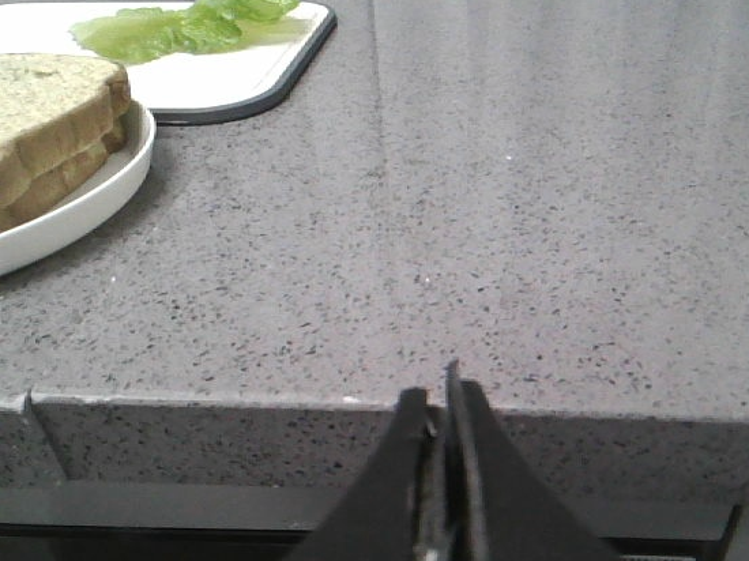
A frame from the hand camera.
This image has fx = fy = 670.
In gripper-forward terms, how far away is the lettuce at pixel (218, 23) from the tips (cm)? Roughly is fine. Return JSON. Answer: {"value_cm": 38}
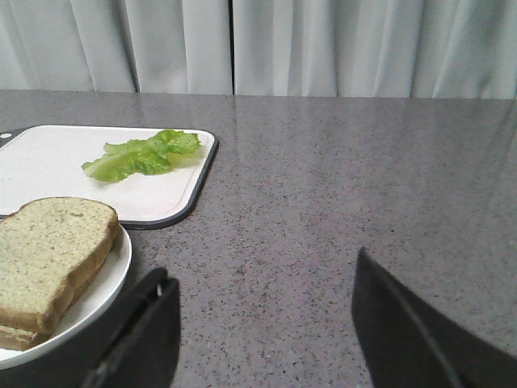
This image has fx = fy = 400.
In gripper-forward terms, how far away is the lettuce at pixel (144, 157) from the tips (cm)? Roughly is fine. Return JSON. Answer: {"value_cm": 40}
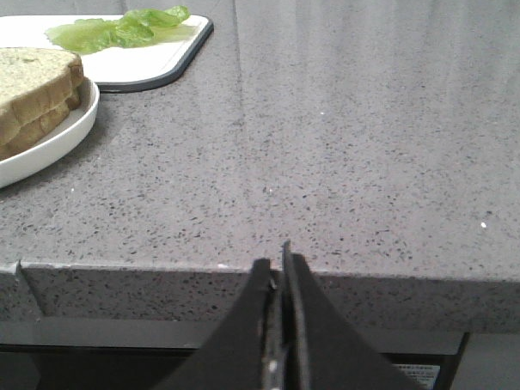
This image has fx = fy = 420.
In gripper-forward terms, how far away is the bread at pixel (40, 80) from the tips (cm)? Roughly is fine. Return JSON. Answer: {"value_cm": 19}
